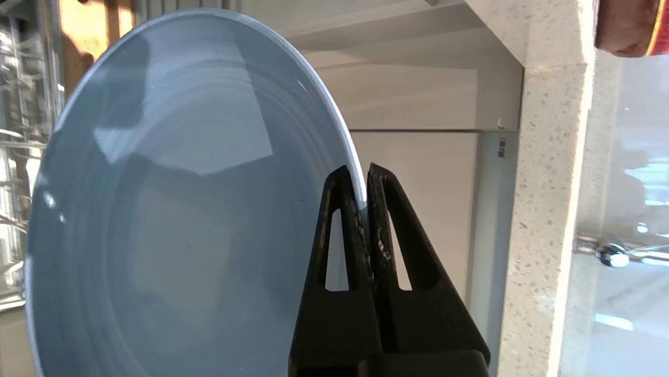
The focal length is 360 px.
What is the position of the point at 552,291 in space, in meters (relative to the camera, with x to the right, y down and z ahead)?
(0.162, 0.076, 0.267)

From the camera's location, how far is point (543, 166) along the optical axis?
262 millimetres

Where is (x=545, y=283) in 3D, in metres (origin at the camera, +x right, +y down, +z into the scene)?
(0.157, 0.071, 0.269)

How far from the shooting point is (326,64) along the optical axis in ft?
1.198

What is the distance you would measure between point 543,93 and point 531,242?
0.356ft

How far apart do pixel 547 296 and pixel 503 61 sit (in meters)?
0.182

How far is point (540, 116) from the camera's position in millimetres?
261

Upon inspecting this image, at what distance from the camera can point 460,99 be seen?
0.309 m

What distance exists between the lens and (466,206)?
0.318 metres

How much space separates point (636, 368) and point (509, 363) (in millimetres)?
684

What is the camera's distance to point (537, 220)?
0.268 m

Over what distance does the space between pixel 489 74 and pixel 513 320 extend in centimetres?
19.7

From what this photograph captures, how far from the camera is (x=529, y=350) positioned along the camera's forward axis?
279 mm

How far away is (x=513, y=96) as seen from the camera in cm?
28.4

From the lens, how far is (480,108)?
0.301m

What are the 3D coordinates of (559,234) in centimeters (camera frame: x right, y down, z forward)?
(16.2, 3.3, 26.0)
